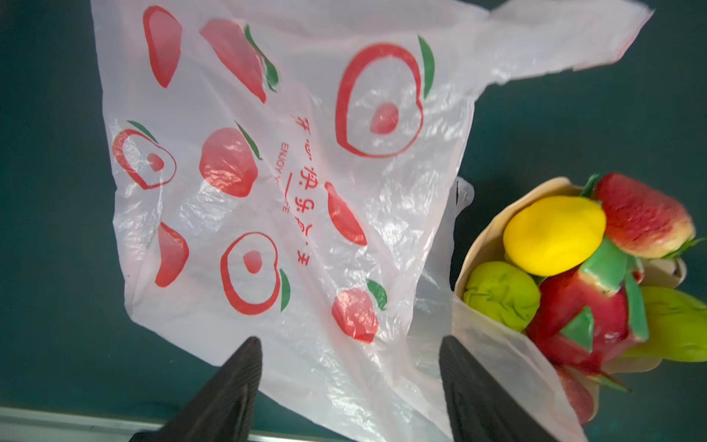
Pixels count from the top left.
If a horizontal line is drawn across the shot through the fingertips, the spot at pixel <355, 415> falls below it.
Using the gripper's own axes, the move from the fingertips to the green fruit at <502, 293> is 147 millimetres to the right, 74 millimetres down and 113 millimetres forward.
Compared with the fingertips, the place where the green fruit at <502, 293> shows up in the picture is higher.
